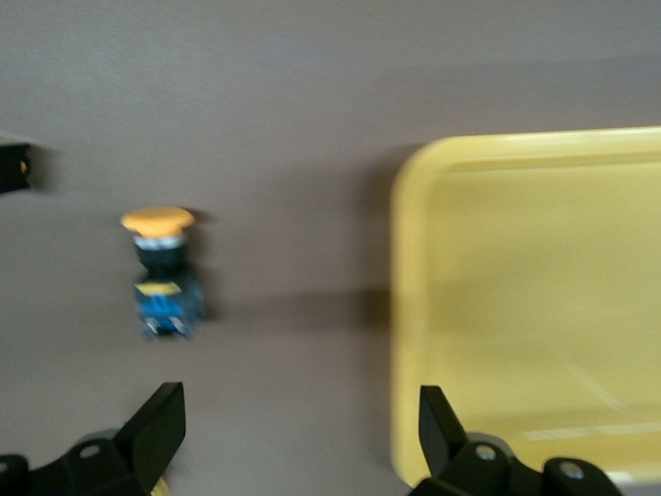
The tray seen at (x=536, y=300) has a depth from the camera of 28.2 centimeters.
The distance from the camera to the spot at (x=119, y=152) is 24.3 centimeters.
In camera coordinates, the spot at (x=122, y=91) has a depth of 23.3 centimeters.
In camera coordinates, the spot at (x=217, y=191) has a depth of 25.3 centimeters.
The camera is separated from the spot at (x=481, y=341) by 29.0 centimeters.
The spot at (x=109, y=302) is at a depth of 27.1 centimeters.
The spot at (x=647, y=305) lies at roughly 28.7 centimeters from the camera.
